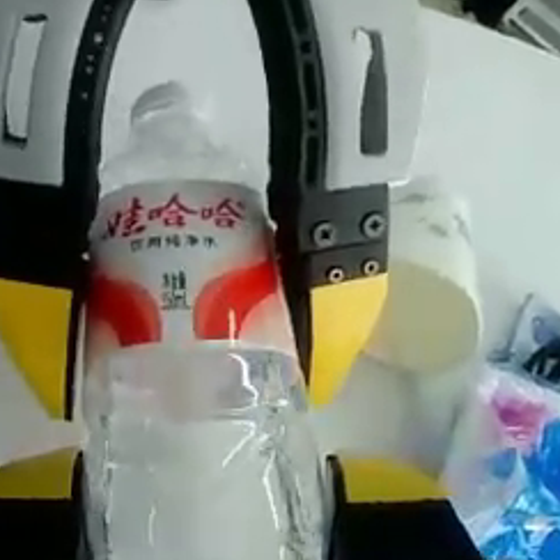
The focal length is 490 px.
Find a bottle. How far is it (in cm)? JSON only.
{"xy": [207, 480], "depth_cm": 8.2}
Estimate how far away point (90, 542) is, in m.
0.079
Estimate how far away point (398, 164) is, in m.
0.101
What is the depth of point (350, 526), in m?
0.074
